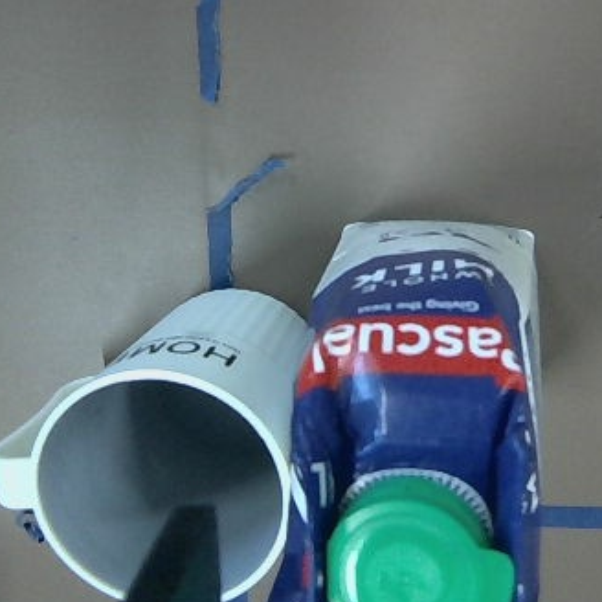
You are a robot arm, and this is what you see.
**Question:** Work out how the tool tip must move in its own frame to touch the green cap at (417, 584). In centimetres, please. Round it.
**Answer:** left by 1 centimeter, then down by 1 centimeter, then back by 1 centimeter

